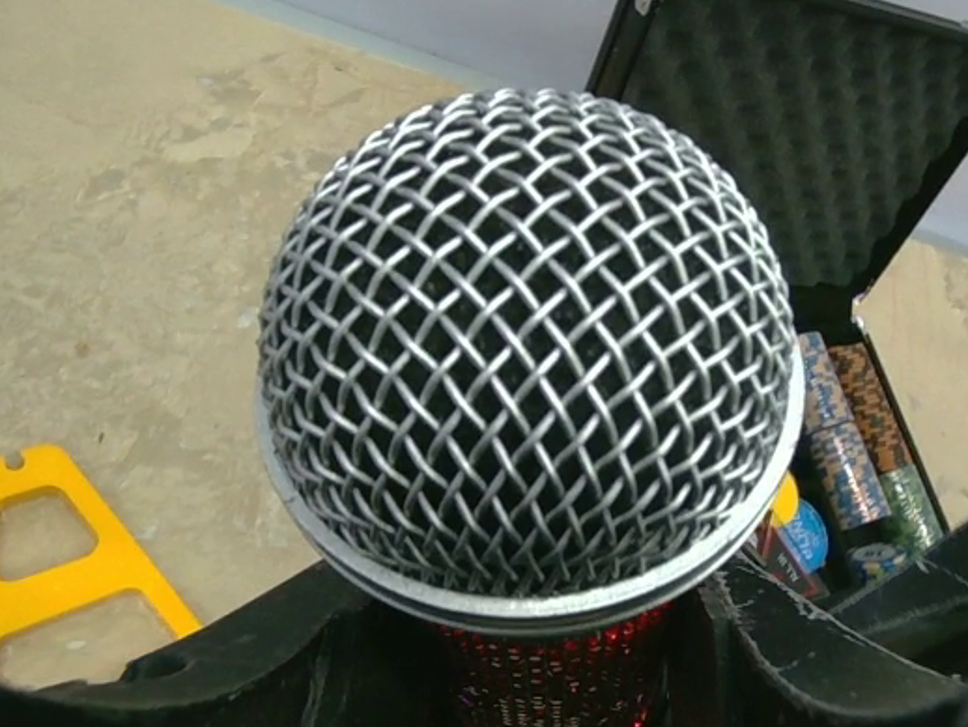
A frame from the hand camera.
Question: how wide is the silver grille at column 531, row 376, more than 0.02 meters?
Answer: yes

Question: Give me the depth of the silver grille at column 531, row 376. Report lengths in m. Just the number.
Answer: 0.066

